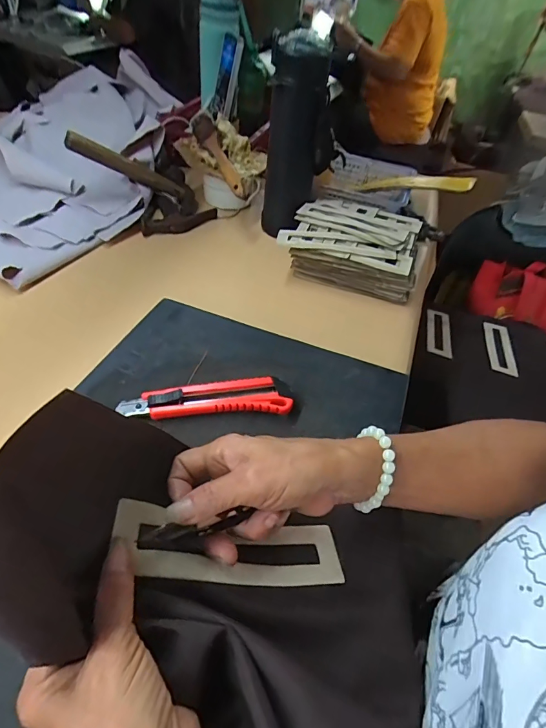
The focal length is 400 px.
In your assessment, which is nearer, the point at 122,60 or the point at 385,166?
the point at 385,166

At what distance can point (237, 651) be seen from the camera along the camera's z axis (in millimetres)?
208

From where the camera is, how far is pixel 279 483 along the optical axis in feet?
0.759

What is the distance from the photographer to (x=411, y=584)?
1.368ft

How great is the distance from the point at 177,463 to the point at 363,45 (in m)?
1.923

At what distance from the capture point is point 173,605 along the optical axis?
216 mm

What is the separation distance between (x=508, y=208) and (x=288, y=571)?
2.833 feet

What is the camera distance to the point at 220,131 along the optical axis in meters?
0.631

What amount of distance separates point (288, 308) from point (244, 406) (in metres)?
0.285

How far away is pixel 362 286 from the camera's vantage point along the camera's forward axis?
1.793ft

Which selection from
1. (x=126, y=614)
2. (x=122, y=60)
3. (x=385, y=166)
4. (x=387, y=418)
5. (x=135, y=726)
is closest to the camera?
(x=135, y=726)

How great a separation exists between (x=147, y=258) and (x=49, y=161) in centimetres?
21.9

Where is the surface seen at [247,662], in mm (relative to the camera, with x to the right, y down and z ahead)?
(-13, 153, 207)

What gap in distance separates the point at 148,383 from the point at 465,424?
27.8 cm

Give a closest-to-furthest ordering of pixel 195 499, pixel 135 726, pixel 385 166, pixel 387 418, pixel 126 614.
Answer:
1. pixel 135 726
2. pixel 126 614
3. pixel 195 499
4. pixel 387 418
5. pixel 385 166

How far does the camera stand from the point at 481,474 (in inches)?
11.20

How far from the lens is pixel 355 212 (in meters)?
0.598

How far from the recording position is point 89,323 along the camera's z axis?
20.63 inches

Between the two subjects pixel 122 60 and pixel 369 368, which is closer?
pixel 369 368

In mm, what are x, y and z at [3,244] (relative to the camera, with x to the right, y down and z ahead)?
(-365, -162, 545)

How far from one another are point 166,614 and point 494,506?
0.757ft

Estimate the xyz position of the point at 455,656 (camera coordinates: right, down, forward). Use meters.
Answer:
(0.106, 0.169, 0.233)

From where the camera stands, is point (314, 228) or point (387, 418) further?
point (314, 228)
